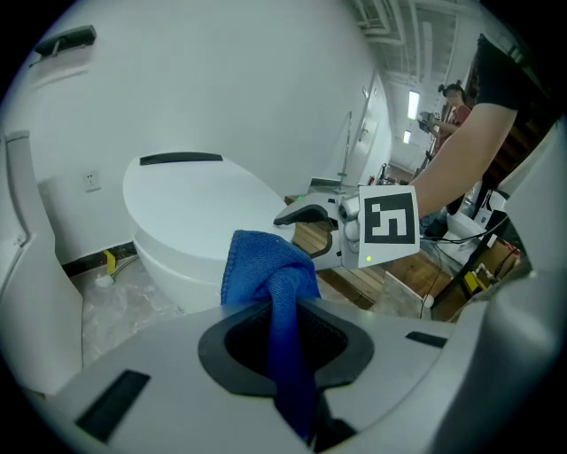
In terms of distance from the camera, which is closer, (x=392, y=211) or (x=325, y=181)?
(x=392, y=211)

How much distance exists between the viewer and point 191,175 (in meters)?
0.314

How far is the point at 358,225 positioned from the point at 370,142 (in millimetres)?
3095

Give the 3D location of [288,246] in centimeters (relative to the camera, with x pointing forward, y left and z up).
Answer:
(11.0, -0.4, -1.6)

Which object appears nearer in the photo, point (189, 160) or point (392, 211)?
point (392, 211)

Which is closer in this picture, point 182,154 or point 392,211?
point 392,211

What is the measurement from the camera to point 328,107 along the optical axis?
990 millimetres

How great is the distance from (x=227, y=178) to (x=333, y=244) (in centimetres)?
34.9

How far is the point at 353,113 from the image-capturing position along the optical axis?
4.242 ft

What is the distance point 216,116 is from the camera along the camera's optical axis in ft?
1.711

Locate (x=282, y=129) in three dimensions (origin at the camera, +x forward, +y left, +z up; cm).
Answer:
(83.0, 1.4, 70.1)

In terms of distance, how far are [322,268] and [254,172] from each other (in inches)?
34.10

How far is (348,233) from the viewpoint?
0.512 feet

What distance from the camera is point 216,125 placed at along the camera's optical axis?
55.0 centimetres

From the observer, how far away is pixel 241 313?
0.071 meters

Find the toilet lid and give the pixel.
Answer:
[196,199]

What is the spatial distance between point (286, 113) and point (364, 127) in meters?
1.757

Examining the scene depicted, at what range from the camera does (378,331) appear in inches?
1.76

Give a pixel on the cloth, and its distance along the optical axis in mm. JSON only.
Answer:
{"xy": [270, 276], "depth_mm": 101}
